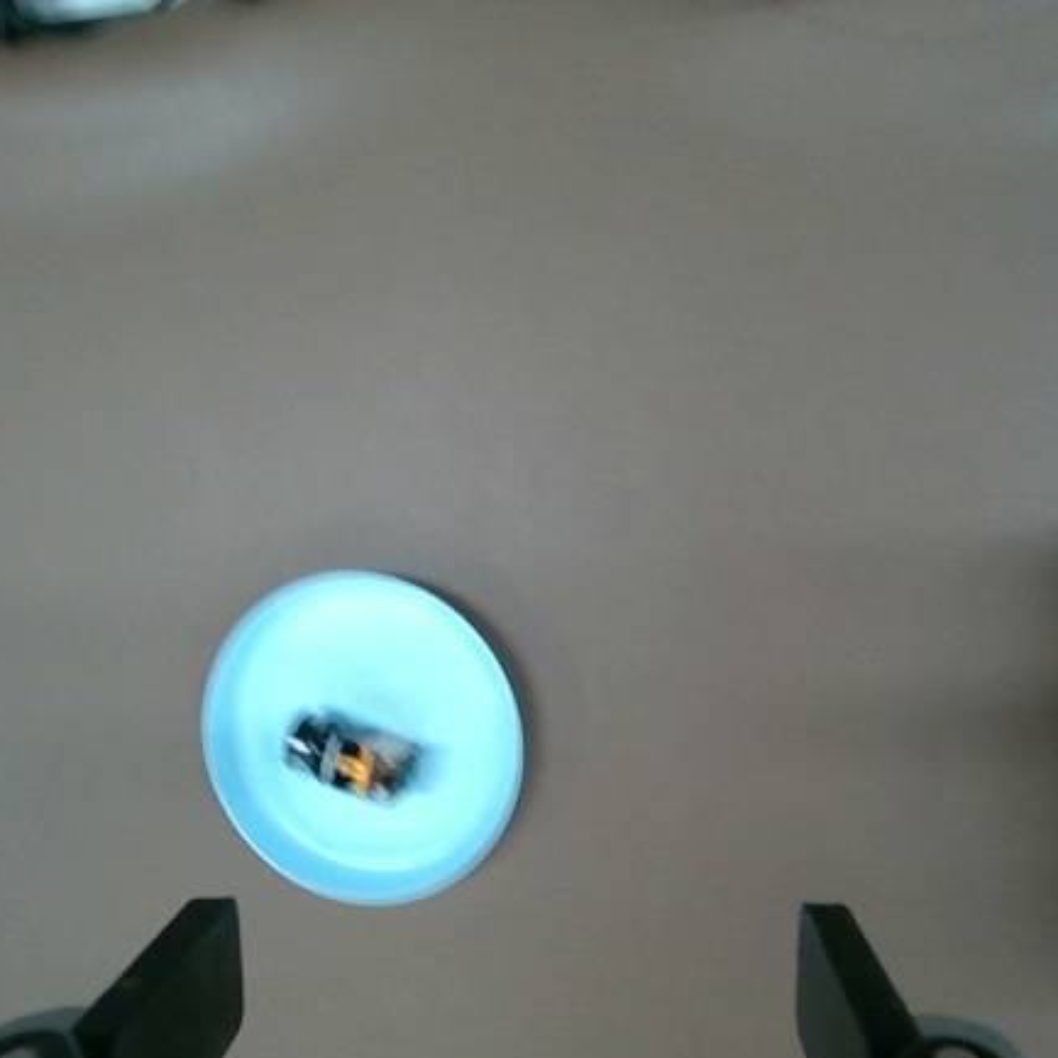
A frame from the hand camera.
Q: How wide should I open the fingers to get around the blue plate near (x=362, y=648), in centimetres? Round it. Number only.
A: 19
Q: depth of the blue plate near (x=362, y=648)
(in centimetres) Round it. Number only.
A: 53
